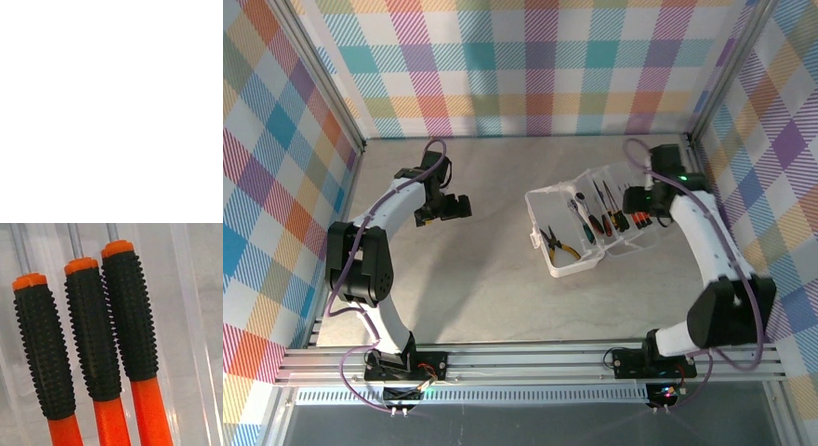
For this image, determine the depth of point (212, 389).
259 mm
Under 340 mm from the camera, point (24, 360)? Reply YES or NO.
YES
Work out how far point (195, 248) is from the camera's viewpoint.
247 mm
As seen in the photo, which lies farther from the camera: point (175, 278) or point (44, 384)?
point (175, 278)
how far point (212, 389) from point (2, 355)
166 mm
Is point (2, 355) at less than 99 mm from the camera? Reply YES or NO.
NO
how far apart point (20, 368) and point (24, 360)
6 mm
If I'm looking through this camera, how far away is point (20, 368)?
208 mm
